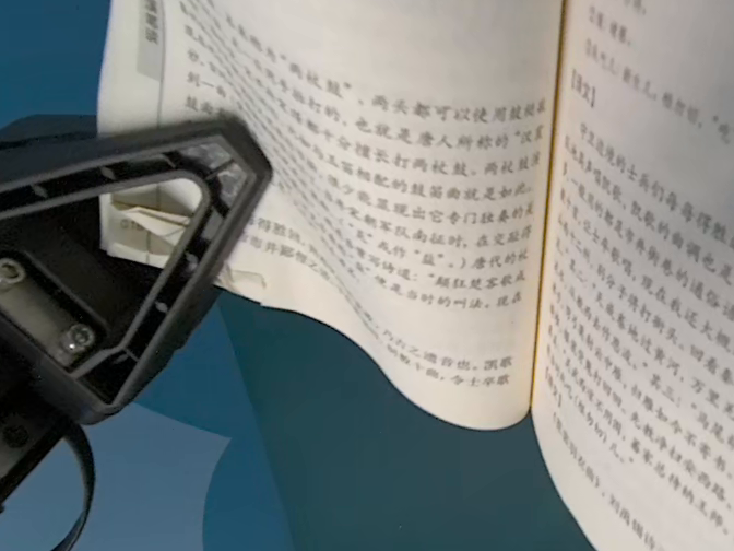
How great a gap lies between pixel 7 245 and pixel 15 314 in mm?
16

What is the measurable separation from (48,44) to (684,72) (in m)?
0.705

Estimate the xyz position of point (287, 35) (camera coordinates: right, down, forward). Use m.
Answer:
(-0.012, -0.041, 0.149)

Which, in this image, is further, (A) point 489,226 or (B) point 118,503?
(B) point 118,503

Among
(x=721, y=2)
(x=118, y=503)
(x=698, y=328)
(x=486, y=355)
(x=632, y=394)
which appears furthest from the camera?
(x=118, y=503)

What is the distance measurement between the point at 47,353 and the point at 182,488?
50.4 cm

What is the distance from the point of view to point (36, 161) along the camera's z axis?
0.212m

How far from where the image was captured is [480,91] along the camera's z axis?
0.145m

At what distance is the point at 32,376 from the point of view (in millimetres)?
229

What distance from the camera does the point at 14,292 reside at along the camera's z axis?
0.220 meters

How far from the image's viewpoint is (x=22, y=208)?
21.3 centimetres

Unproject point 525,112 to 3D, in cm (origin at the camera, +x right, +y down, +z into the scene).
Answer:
(3.2, -3.1, 14.9)

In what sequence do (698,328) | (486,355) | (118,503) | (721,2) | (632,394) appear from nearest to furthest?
(721,2), (698,328), (632,394), (486,355), (118,503)

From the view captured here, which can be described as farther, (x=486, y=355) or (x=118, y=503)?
(x=118, y=503)

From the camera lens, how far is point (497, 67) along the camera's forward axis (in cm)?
14.2

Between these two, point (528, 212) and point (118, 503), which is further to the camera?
point (118, 503)

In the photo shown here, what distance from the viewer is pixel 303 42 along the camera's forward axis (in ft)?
0.483

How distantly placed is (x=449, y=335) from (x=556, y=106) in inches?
2.24

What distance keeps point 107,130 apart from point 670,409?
146 millimetres

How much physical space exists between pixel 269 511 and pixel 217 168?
55.5 centimetres

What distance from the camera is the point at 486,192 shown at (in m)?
0.158

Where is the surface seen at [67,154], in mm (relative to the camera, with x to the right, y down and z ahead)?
(-64, -26, 209)

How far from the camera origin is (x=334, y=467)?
0.452 m
